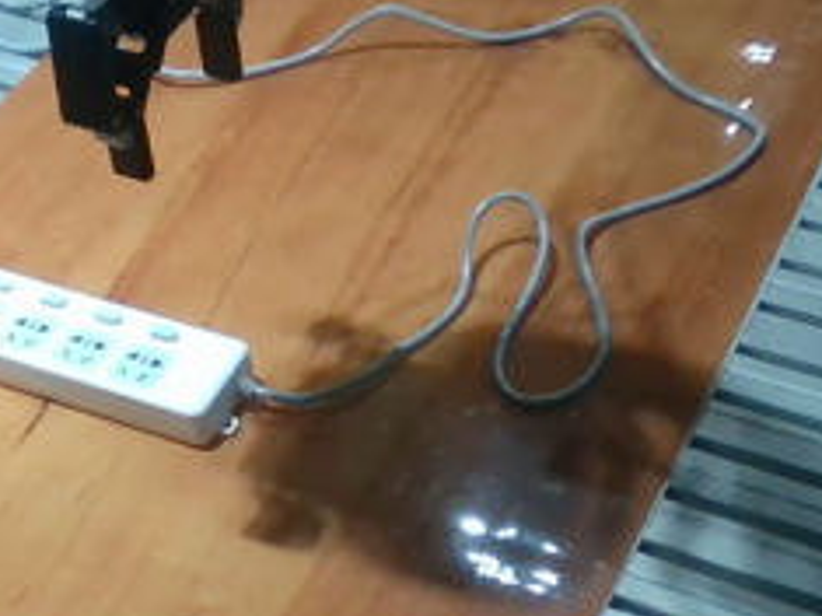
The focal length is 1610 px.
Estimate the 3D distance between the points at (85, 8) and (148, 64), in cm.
4.3
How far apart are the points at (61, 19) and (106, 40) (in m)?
0.022
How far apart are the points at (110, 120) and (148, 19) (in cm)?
5.2
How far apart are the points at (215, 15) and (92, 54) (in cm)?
12.3
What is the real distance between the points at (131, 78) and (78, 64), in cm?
3.4
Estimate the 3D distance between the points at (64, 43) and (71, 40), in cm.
0.5
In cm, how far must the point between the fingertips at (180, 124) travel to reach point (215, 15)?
5.9
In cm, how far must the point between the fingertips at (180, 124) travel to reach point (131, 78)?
7.4
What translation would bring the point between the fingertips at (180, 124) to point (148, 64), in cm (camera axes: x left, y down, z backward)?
0.5, -1.2, 7.7
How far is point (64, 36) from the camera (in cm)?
73.1
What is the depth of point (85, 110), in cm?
75.7
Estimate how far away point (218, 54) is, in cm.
85.1
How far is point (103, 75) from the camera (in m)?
0.738
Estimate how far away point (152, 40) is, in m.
0.759
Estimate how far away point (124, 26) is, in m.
0.765
